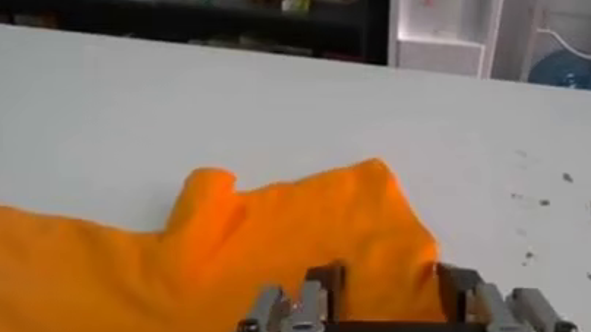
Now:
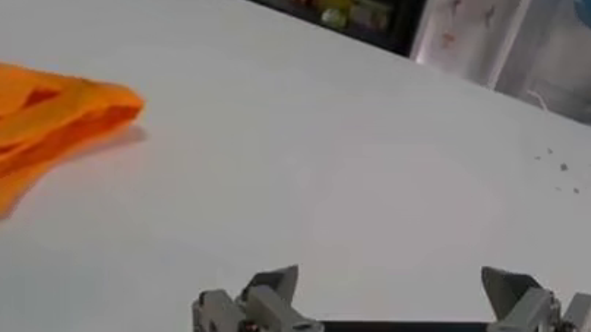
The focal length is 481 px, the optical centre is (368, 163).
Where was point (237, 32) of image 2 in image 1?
[23, 97]
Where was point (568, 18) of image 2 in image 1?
out of view
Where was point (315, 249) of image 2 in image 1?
out of view
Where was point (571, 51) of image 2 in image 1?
out of view
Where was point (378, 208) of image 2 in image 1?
out of view
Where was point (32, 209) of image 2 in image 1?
out of view
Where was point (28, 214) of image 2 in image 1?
out of view
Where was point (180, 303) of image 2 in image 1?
out of view
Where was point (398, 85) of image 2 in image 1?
[287, 118]
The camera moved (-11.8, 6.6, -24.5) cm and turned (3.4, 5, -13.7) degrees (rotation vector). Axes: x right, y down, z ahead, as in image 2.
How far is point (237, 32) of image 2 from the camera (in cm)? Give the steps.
In image 1: (23, 97)
Lens distortion: small
With the camera's turn undone = (23, 97) rotated by (-3.4, -5, 13.7) degrees = (-16, 33)
Disparity in x = -16 - 237 = -253 px
Pixels from centre = -16 - 368 = -384 px
Depth = (focal length · move right - pixels from centre · move ahead) / disparity = (481 · (-11.8) - (-384) · (-24.5)) / (-253) = (-5675.8 - 9408) / (-253) = -15083.8 / (-253) = 59.6 cm
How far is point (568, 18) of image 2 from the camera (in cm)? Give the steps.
In image 1: out of view, so can't triangulate
Depth ≈ 175.9 cm
